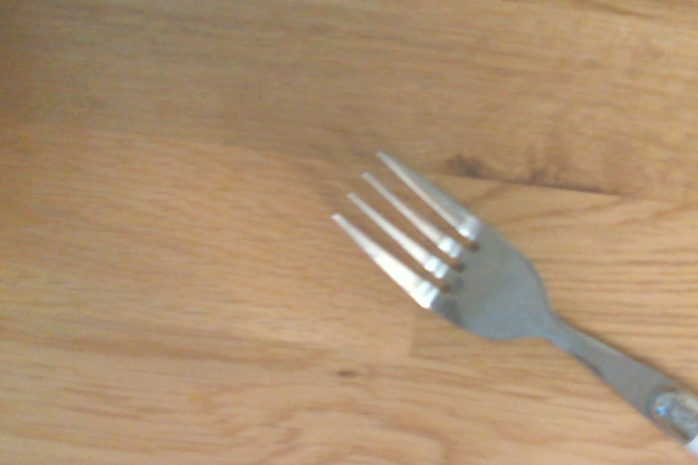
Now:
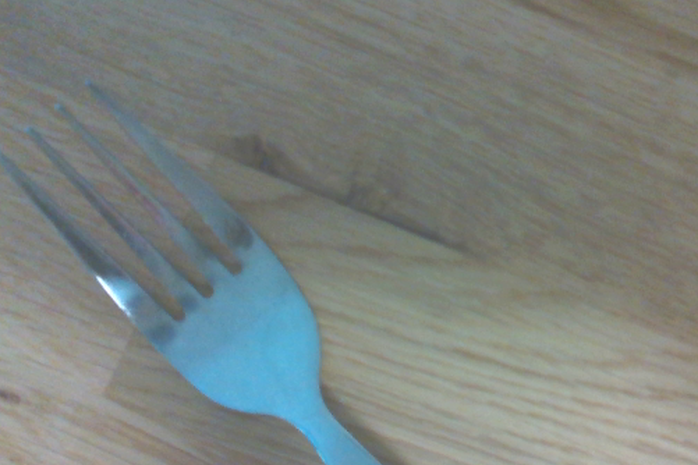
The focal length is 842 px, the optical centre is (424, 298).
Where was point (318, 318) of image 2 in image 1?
[534, 266]
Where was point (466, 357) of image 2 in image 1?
[638, 264]
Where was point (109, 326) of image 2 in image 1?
[400, 309]
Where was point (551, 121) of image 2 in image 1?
[652, 89]
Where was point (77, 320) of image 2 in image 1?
[378, 311]
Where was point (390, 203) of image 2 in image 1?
[560, 175]
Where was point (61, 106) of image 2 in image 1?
[319, 168]
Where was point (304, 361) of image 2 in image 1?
[536, 296]
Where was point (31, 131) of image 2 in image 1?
[304, 192]
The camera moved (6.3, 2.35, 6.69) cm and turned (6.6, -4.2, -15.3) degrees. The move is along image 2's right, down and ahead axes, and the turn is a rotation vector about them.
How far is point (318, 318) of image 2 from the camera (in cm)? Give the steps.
In image 1: (534, 266)
Lens distortion: small
Corrected for the turn = (534, 266) rotated by (-6.6, 4.2, 15.3) degrees = (589, 401)
Disparity in x = 589 - 318 = 271 px
Pixels from centre = 589 - 424 = 165 px
Depth = (focal length × move right - pixels from centre × move ahead) / disparity = (842 × 6.3 - 165 × 6.69) / 271 = (5304.6 - 1103.85) / 271 = 4200.75 / 271 = 15.5 cm
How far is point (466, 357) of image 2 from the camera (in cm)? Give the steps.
In image 1: (638, 264)
Lens distortion: small
Corrected for the turn = (638, 264) rotated by (-6.6, 4.2, 15.3) degrees = (694, 428)
Disparity in x = 694 - 466 = 228 px
Pixels from centre = 694 - 424 = 270 px
Depth = (focal length × move right - pixels from centre × move ahead) / disparity = (842 × 6.3 - 270 × 6.69) / 228 = (5304.6 - 1806.3) / 228 = 3498.3 / 228 = 15.3 cm
